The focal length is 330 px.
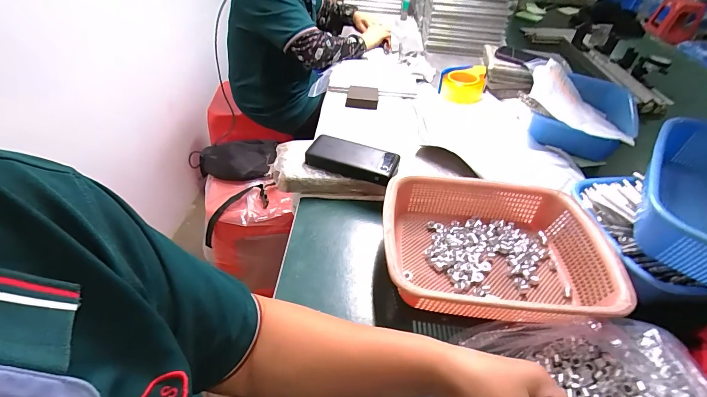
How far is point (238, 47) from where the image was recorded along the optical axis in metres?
0.974

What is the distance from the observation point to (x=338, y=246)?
1.652 ft

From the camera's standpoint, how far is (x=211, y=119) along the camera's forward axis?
1.221 metres

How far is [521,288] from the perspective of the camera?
1.528 ft

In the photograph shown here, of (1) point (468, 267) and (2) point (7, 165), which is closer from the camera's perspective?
(2) point (7, 165)

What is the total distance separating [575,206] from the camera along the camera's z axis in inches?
19.13

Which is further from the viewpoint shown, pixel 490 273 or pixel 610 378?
pixel 490 273

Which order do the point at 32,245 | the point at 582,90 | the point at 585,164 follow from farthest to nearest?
1. the point at 582,90
2. the point at 585,164
3. the point at 32,245

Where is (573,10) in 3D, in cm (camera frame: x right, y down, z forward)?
(101.4, -86.7, 152.9)

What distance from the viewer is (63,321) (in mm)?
149

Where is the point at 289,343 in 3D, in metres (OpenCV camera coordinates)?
(-0.063, 0.144, 0.329)

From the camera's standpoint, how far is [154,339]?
0.662 feet

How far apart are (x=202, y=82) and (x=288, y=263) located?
0.903 metres

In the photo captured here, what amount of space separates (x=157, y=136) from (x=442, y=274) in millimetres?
1346

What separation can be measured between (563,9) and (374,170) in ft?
5.157

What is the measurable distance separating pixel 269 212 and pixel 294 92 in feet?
1.462

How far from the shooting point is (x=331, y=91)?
834mm

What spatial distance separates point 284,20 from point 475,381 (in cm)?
91.0

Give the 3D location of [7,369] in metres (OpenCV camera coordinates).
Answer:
(-0.130, 0.065, 0.125)

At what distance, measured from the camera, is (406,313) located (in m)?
0.443

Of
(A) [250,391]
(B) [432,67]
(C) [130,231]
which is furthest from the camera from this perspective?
(B) [432,67]

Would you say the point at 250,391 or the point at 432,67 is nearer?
the point at 250,391

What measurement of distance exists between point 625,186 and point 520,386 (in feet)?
1.396
